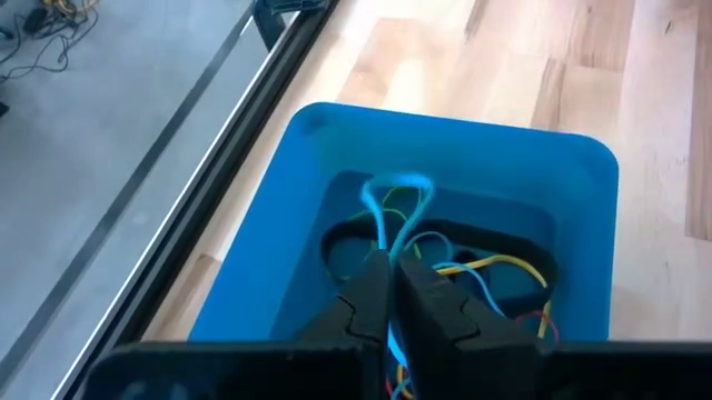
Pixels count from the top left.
How far away does the surface at 152,80 sit from the point where this was shot?
(A) 111 inches
(B) 71 inches
(C) 45 inches
(D) 173 inches

(B)

Say how far the surface at 432,79 is from the surface at 151,257.
(A) 17 inches
(B) 47 inches
(C) 11 inches
(D) 29 inches

(C)

What's the depth to the bin near 467,211?
(A) 2 inches
(B) 5 inches
(C) 1 inch
(D) 10 inches

(D)

What's the z-distance of the surface at 151,257 from the camera?
(A) 11 inches
(B) 19 inches

(A)

Say the depth of the surface at 110,321.
(A) 5 inches
(B) 4 inches
(C) 7 inches
(D) 10 inches

(D)

Distance to the surface at 432,79 exceeds distance to the surface at 502,320 by how much?
(A) 10 inches
(B) 6 inches

(A)

Can you tell me which is farther away, the surface at 87,131 or the surface at 553,210?
(A) the surface at 87,131
(B) the surface at 553,210

(A)

